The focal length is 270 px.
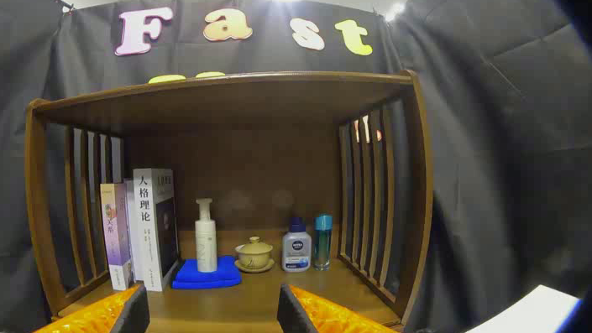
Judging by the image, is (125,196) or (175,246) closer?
(125,196)

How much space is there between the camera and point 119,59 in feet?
3.383

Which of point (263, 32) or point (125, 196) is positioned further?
point (263, 32)

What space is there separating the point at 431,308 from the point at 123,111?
1.305 meters

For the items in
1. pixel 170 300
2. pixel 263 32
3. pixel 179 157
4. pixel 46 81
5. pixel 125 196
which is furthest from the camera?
pixel 263 32

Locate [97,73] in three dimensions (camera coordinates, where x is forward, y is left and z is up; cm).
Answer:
(95.6, 86.6, 52.4)

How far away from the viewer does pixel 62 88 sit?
80.9 centimetres

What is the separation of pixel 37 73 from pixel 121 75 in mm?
415

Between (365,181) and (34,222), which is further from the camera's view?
(365,181)

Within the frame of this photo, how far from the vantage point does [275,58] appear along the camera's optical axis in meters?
1.302

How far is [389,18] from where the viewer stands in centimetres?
158.6

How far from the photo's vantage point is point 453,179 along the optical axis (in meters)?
1.014

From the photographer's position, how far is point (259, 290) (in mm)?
462

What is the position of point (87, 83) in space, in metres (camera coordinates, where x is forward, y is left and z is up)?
(0.926, 0.897, 0.462)

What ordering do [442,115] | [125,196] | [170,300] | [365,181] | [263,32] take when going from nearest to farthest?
[170,300] → [125,196] → [365,181] → [442,115] → [263,32]

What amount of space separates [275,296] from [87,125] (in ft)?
1.667

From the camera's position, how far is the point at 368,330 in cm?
9.2

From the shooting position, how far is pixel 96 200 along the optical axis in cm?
42.7

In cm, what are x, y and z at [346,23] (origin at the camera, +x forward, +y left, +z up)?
(151.4, -38.8, 102.7)

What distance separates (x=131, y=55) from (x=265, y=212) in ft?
3.621

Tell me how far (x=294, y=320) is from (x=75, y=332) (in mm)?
98

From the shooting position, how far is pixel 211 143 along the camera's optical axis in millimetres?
640

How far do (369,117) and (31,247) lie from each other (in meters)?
1.086
